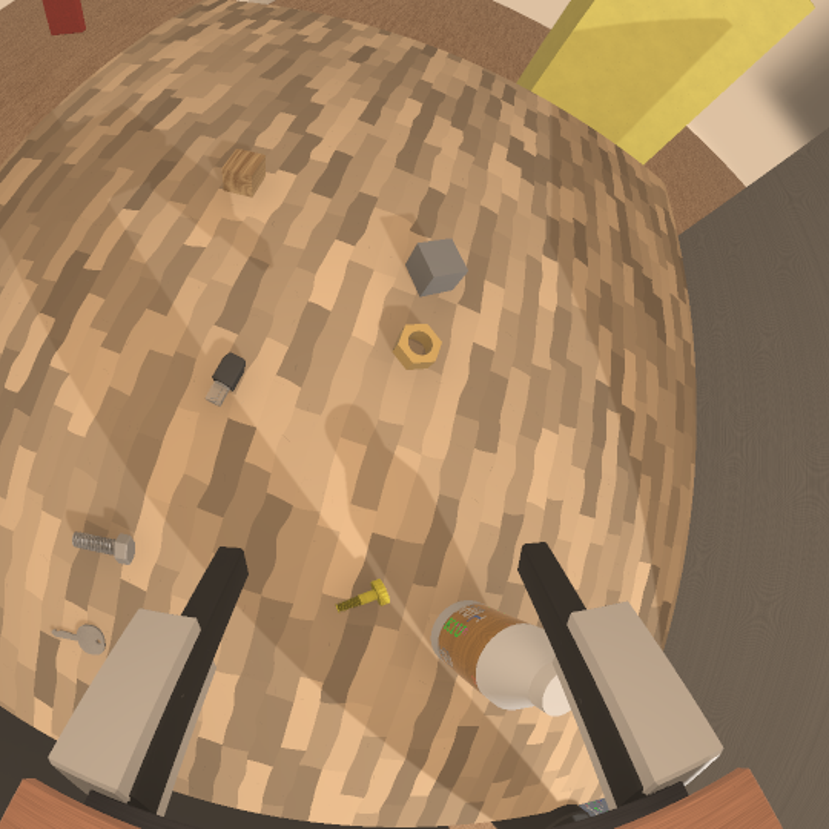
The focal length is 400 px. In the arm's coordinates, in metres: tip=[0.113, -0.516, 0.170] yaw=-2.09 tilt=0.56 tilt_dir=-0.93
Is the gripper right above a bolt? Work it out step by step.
Bolt: pixel (367, 596)
Spot straight below the gripper: (335, 535)
Error right in the image ≈ 0.020 m
Error up in the image ≈ -0.044 m
Image right, in the arm's axes = (cos(yaw), sin(yaw)) = (cos(-2.09), sin(-2.09)) = (-0.496, -0.868)
Image up, in the arm's axes = (-sin(yaw), cos(yaw)) = (0.868, -0.496)
Move = error right × image right + error up × image up = 0.020 × (-0.496, -0.868) + (-0.044) × (0.868, -0.496) = (-0.048, 0.004) m
Goal = tip + move = (0.113, -0.516) + (-0.048, 0.004) = (0.065, -0.512) m
Length of the move = √((-0.048)² + 0.004²) = 0.048 m
Lined up (within 0.02 m)? 0.048 ≥ 0.02, so no
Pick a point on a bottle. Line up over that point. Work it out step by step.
Bottle: pixel (499, 657)
Spot straight below the gripper: (335, 535)
Error right in the image ≈ 0.079 m
Error up in the image ≈ -0.070 m
Image right, in the arm's axes = (cos(yaw), sin(yaw)) = (cos(-2.09), sin(-2.09)) = (-0.496, -0.868)
Image up, in the arm's axes = (-sin(yaw), cos(yaw)) = (0.868, -0.496)
Move = error right × image right + error up × image up = 0.079 × (-0.496, -0.868) + (-0.070) × (0.868, -0.496) = (-0.100, -0.034) m
Goal = tip + move = (0.113, -0.516) + (-0.100, -0.034) = (0.013, -0.550) m
Length of the move = √((-0.100)² + (-0.034)²) = 0.106 m
Already lined up (within 0.02 m)? 0.106 ≥ 0.02, so no
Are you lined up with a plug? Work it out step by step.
Plug: pixel (226, 378)
Spot straight below the gripper: (335, 535)
Error right in the image ≈ -0.081 m
Error up in the image ≈ 0.107 m
Image right, in the arm's axes = (cos(yaw), sin(yaw)) = (cos(-2.09), sin(-2.09)) = (-0.496, -0.868)
Image up, in the arm's axes = (-sin(yaw), cos(yaw)) = (0.868, -0.496)
Move = error right × image right + error up × image up = -0.081 × (-0.496, -0.868) + 0.107 × (0.868, -0.496) = (0.133, 0.017) m
Goal = tip + move = (0.113, -0.516) + (0.133, 0.017) = (0.246, -0.499) m
Length of the move = √(0.133² + 0.017²) = 0.134 m
Lined up (within 0.02 m)? 0.134 ≥ 0.02, so no
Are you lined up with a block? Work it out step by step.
Block: pixel (435, 266)
Spot straight below the gripper: (335, 535)
Error right in the image ≈ 0.073 m
Error up in the image ≈ 0.205 m
Image right, in the arm's axes = (cos(yaw), sin(yaw)) = (cos(-2.09), sin(-2.09)) = (-0.496, -0.868)
Image up, in the arm's axes = (-sin(yaw), cos(yaw)) = (0.868, -0.496)
Move = error right × image right + error up × image up = 0.073 × (-0.496, -0.868) + 0.205 × (0.868, -0.496) = (0.142, -0.165) m
Goal = tip + move = (0.113, -0.516) + (0.142, -0.165) = (0.255, -0.681) m
Length of the move = √(0.142² + (-0.165)²) = 0.218 m
Lined up (within 0.02 m)? 0.218 ≥ 0.02, so no
